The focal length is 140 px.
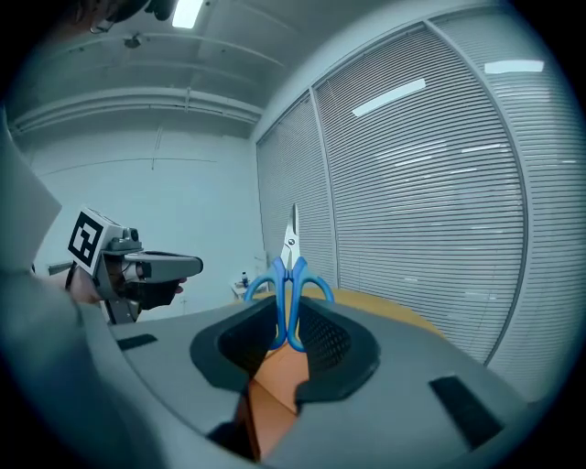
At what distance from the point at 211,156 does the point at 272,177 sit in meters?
0.99

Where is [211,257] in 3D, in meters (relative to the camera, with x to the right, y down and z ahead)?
(-1.056, 0.345, 1.623)

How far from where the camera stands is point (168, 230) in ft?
4.37

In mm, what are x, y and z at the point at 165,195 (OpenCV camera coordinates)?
(-1549, -435, 1302)

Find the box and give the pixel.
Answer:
(276, 375)

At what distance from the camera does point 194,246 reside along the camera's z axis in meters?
1.51

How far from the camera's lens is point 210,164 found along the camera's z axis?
1616 mm

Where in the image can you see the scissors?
(290,274)

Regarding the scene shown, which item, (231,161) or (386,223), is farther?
(231,161)

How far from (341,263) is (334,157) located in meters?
0.76

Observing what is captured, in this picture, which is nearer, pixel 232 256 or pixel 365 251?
pixel 365 251

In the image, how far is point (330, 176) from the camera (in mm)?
937

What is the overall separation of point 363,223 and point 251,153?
1896mm

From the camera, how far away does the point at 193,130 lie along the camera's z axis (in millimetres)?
1444

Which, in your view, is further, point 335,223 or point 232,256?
point 232,256

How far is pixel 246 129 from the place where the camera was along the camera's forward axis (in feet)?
6.26

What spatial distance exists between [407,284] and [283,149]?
5.065 ft

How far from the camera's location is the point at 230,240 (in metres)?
1.78

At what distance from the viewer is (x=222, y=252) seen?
171.3 centimetres
